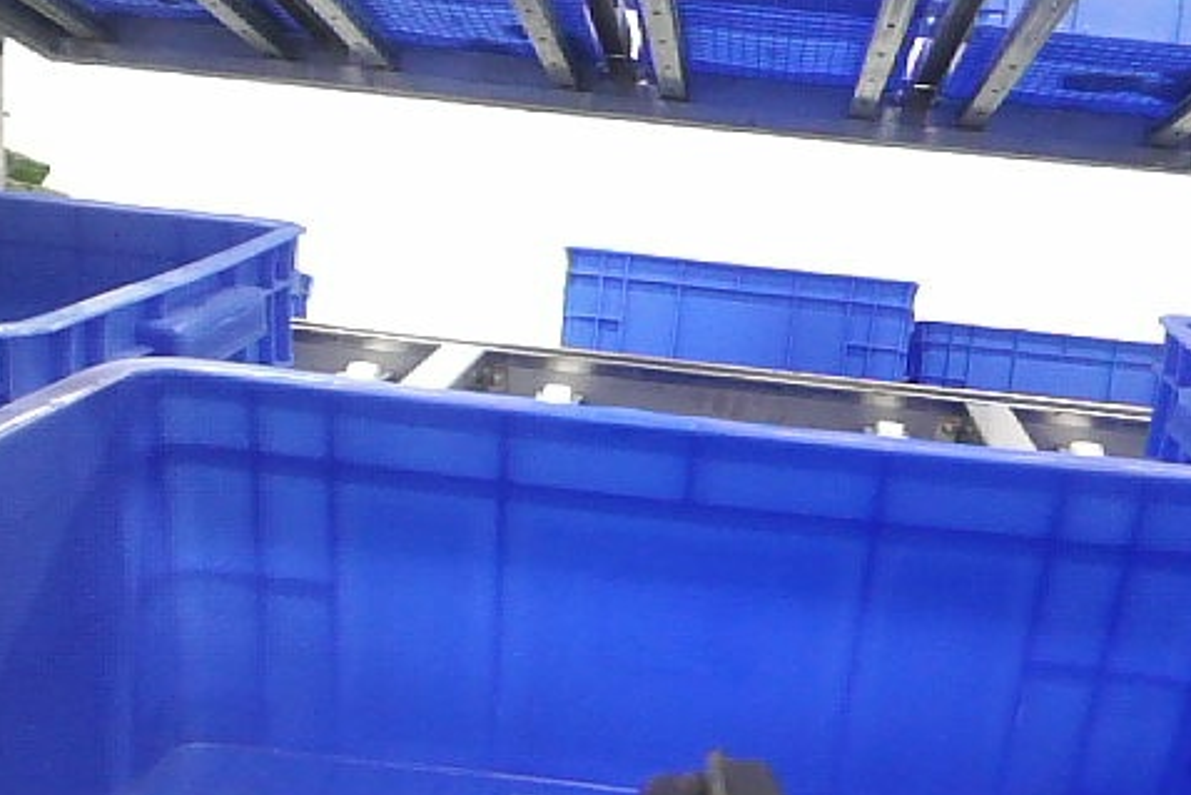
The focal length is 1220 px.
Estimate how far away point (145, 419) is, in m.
0.447
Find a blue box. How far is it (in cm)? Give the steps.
Position in the image: (639, 305)
Edge pixels: (566, 296), (911, 333)
Size in pixels = sqrt((911 - 566)^2 + (333 - 296)^2) = 347 px
Actual size ≈ 42.4 cm
Depth = focal length * actual size / size in pixels = 1220 * 42.4 / 347 = 149.1 cm
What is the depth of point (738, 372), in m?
1.142
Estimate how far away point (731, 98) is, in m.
2.057
